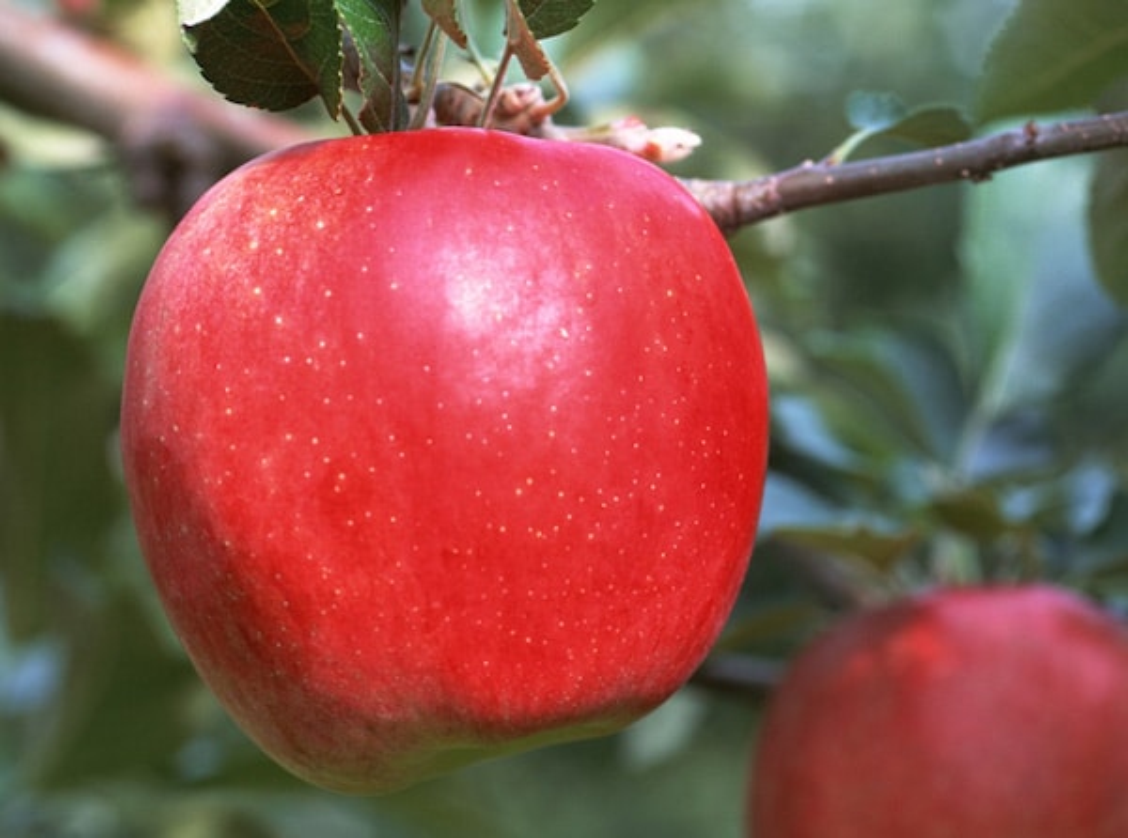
What's the distance from my viewpoint to the leaf on branch near (899, 123)? I need it in cm. Leave out the unit.

38.7

need width of the red apple near (444, 446)
I need it in cm. Leave out the unit.

8.8

